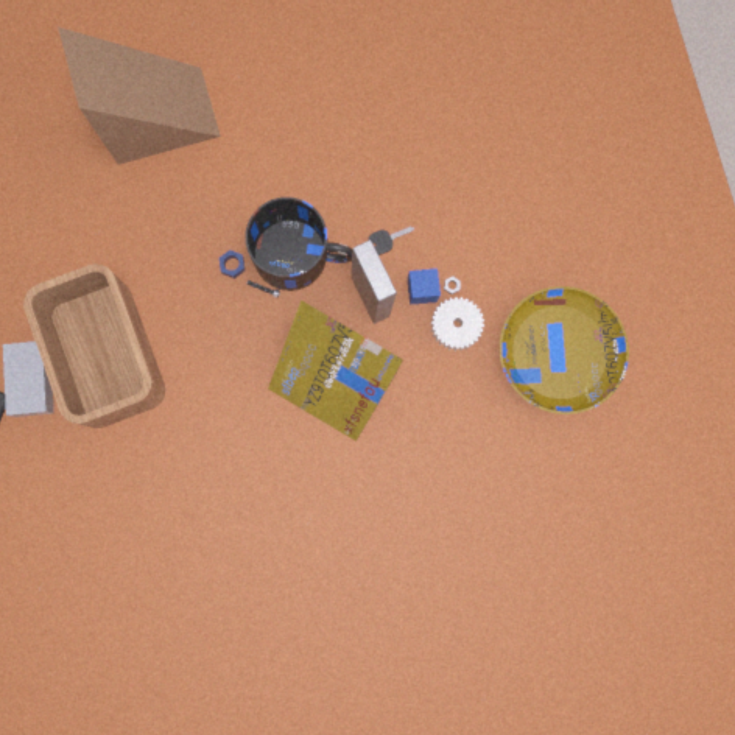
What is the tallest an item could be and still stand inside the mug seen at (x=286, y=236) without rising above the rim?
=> 6.7 cm
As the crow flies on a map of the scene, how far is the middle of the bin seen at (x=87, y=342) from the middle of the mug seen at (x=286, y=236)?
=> 22.5 cm
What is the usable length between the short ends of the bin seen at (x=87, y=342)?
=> 13.3 cm
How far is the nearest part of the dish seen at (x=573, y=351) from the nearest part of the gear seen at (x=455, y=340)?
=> 1.9 cm
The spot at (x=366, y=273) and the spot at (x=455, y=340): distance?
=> 14.7 cm
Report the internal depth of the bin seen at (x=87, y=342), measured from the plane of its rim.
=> 6.3 cm
